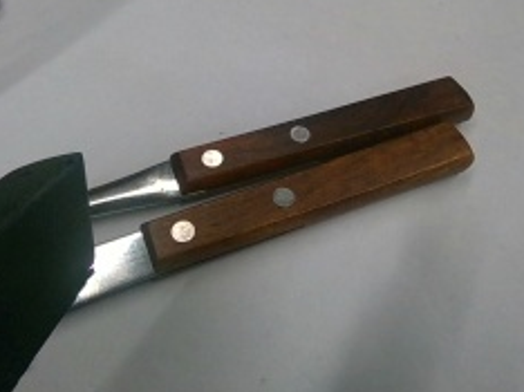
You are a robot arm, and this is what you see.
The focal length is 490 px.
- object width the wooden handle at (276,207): 14 mm
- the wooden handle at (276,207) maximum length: 98 mm
